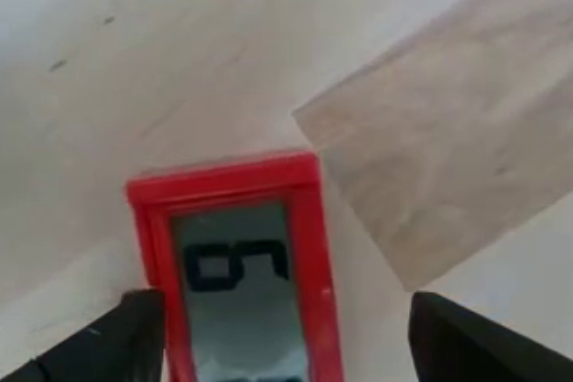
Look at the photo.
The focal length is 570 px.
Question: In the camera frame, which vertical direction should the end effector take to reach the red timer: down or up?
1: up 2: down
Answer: 1

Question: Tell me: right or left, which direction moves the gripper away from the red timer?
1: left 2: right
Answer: 2

